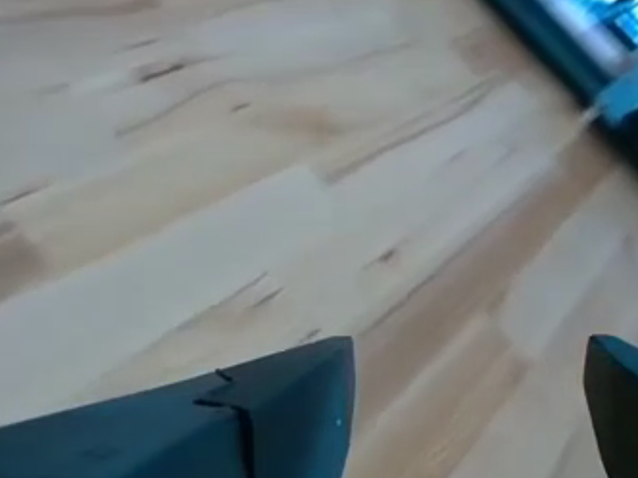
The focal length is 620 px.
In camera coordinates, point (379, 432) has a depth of 28.7 centimeters.
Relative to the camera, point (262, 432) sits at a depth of 6.9 centimeters.
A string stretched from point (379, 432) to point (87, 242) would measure 15.3 centimeters.
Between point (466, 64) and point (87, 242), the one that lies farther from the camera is point (466, 64).
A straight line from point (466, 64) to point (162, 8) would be 24.7 centimeters long.
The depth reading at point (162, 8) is 38.4 centimeters.
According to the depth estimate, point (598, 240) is 45.7 centimeters from the camera.
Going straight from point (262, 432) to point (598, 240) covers 44.8 centimeters.
